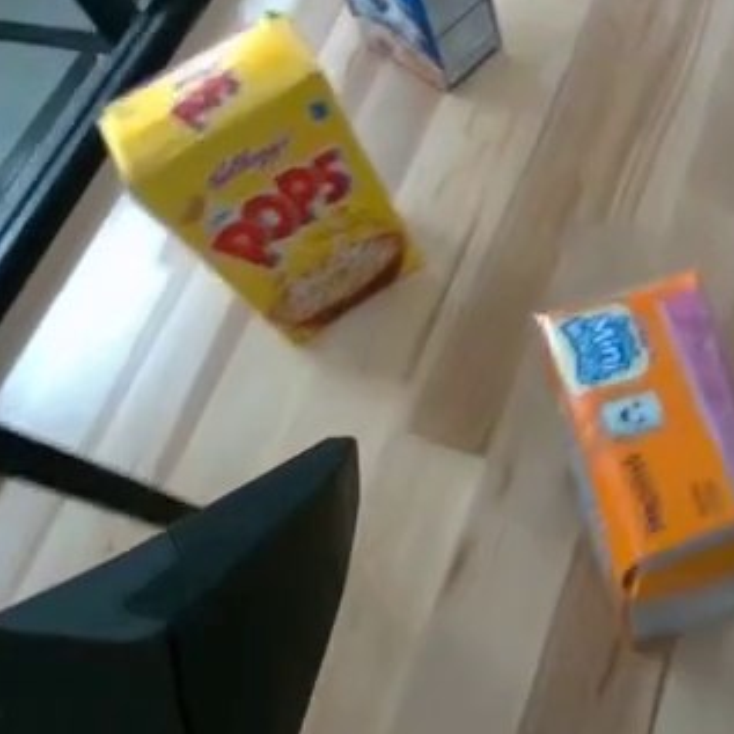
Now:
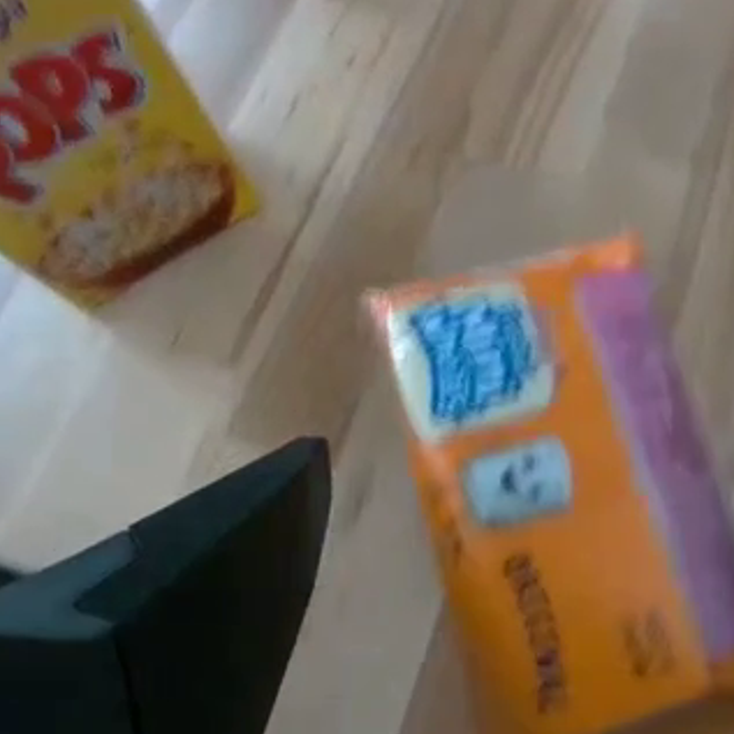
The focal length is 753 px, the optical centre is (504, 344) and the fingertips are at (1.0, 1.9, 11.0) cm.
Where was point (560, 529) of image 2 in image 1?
[656, 438]
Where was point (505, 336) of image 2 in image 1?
[620, 336]
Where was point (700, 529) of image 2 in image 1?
out of view
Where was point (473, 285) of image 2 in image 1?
[596, 307]
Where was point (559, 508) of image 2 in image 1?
[655, 427]
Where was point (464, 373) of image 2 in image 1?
[596, 357]
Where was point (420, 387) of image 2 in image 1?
[569, 366]
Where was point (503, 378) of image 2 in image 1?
[619, 359]
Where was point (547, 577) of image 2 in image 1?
[649, 464]
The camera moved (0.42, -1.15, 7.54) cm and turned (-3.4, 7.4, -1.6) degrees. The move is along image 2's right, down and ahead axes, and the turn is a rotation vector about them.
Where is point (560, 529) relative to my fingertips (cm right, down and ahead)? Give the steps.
In image 1: (656, 438)
Lens distortion: small
With the camera's turn undone = (656, 438) rotated by (3.4, -7.4, 1.6) degrees = (554, 394)
Disparity in y = 394 - 529 = -135 px
Pixels from centre = 394 - 344 = 50 px
Depth = (focal length * move down - pixels from centre * move ahead) / disparity = (753 * (-1.15) - 50 * 7.54) / (-135) = (-865.95 - 377) / (-135) = -1242.95 / (-135) = 9.2 cm
Right of the camera = (x - centre x) * depth / focal length = (560 - 504) * 9.2 / 753 = 0.7 cm
Down from the camera = (y - centre y) * depth / focal length = (529 - 344) * 9.2 / 753 = 2.3 cm
From the fingertips = (right, down, depth) - fingertips = (0.7, 2.3, 9.2) - (1.0, 1.9, 11.0) = (-0.3, 0.4, -1.8) cm
Would the fingertips close on that exact spot? yes
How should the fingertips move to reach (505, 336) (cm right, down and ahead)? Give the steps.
In image 1: (620, 336)
Lens distortion: small
With the camera's turn undone = (620, 336) rotated by (3.4, -7.4, 1.6) degrees = (523, 293)
Disparity in y = 293 - 336 = -43 px
Pixels from centre = 293 - 344 = -51 px
Depth = (focal length * move down - pixels from centre * move ahead) / disparity = (753 * (-1.15) - (-51) * 7.54) / (-43) = (-865.95 - (-384.54)) / (-43) = -481.41 / (-43) = 11.2 cm
Right of the camera = (x - centre x) * depth / focal length = (505 - 504) * 11.2 / 753 = 0.0 cm
Down from the camera = (y - centre y) * depth / focal length = (336 - 344) * 11.2 / 753 = -0.1 cm
From the fingertips = (right, down, depth) - fingertips = (0.0, -0.1, 11.2) - (1.0, 1.9, 11.0) = (-1.0, -2.0, 0.2) cm
Would the fingertips close on that exact spot? no
